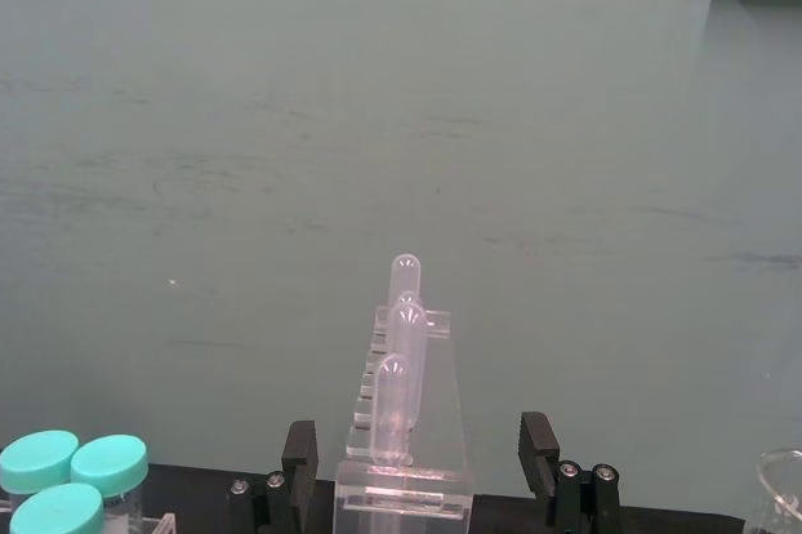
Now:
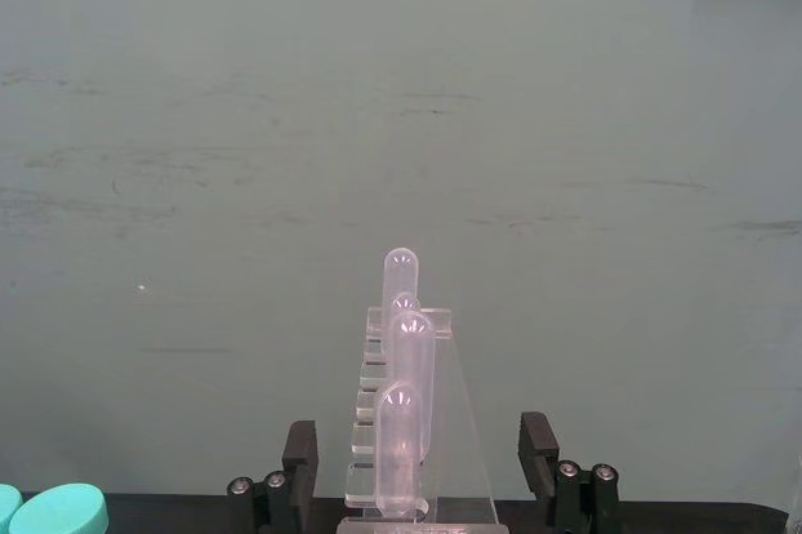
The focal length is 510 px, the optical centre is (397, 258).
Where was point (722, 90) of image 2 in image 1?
[725, 128]
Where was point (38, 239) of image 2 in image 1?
[82, 232]
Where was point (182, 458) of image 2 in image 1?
[197, 446]
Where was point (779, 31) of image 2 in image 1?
[780, 76]
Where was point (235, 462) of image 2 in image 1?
[246, 453]
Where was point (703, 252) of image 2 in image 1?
[702, 280]
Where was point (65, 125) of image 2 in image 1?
[115, 130]
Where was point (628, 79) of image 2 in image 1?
[635, 113]
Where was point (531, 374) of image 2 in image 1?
[532, 388]
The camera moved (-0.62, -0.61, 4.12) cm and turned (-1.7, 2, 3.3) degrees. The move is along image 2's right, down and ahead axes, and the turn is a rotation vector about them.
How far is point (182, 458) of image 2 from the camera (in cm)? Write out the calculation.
In image 1: (197, 446)
Lens distortion: small
With the camera's turn undone = (197, 446) rotated by (1.7, -2, -3.3) degrees = (189, 443)
Parallax in y = 443 − 458 = -15 px
Pixels from centre = 443 − 258 = 185 px
Depth = (focal length × move down − pixels from centre × move ahead) / parallax = (510 × (-0.61) − 185 × 4.12) / (-15) = (-311.1 − 762.2) / (-15) = -1073.3 / (-15) = 71.6 cm
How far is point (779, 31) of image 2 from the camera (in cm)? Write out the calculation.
In image 1: (780, 76)
Lens distortion: small
With the camera's turn undone = (780, 76) rotated by (1.7, -2, -3.3) degrees = (746, 42)
Parallax in x = 746 − 779 = -33 px
Pixels from centre = 746 − 397 = 349 px
Depth = (focal length × move right − pixels from centre × move ahead) / parallax = (510 × (-0.62) − 349 × 4.12) / (-33) = (-316.2 − 1437.88) / (-33) = -1754.08 / (-33) = 53.2 cm
